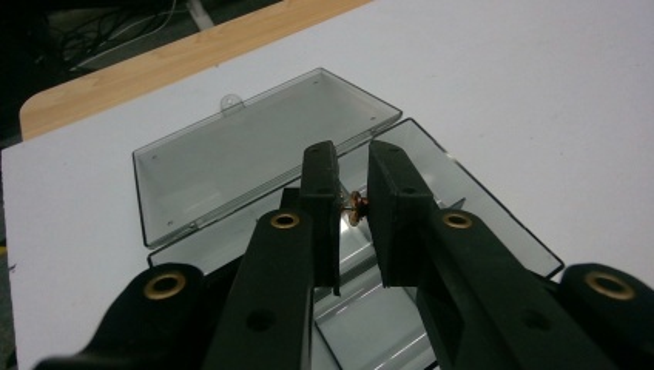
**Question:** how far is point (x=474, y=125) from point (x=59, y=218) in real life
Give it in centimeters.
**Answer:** 34.2

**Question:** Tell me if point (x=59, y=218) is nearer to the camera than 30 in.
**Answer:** Yes.

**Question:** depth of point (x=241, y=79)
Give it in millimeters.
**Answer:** 331

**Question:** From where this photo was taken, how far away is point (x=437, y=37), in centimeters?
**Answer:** 35.1

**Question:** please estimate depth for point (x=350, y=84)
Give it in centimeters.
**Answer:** 31.7

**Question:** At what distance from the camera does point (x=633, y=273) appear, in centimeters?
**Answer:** 20.8

